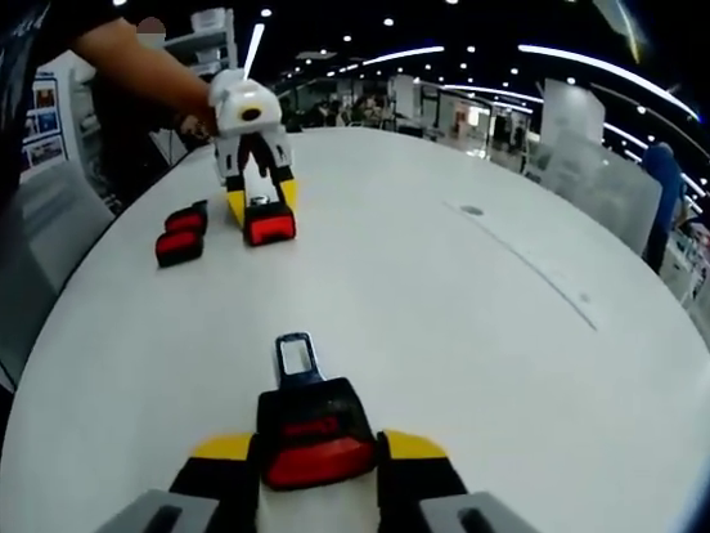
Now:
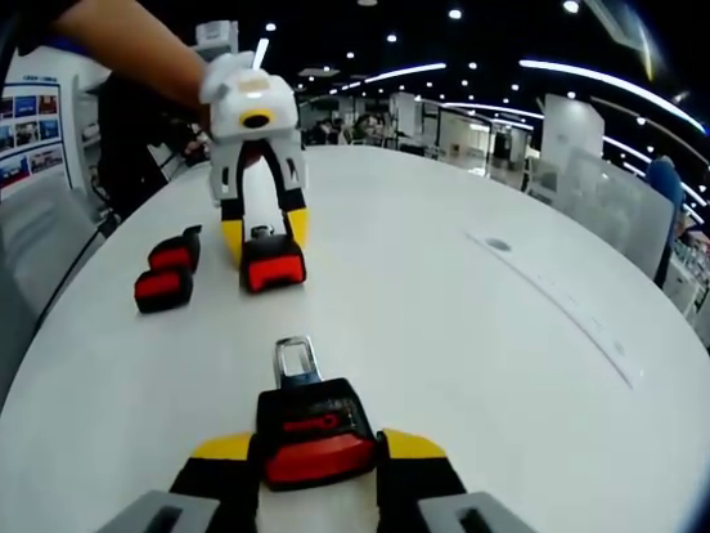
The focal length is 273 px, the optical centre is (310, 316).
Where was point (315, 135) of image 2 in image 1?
[313, 117]
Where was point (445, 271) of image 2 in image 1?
[419, 229]
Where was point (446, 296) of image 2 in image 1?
[417, 247]
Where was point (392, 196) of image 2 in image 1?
[381, 171]
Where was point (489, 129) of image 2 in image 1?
[489, 112]
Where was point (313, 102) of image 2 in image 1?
[310, 84]
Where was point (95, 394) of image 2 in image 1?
[121, 329]
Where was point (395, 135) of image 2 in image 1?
[393, 117]
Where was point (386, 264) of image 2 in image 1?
[367, 224]
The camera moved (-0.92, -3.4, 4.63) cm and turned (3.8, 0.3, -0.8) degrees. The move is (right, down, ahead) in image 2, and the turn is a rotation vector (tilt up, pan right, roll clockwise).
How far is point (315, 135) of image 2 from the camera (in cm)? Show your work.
In image 1: (313, 117)
Lens distortion: too large to triangulate
Depth by eye ≈ 503.7 cm
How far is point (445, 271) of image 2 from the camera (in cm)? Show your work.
In image 1: (419, 229)
Lens distortion: too large to triangulate
Depth by eye ≈ 24.2 cm
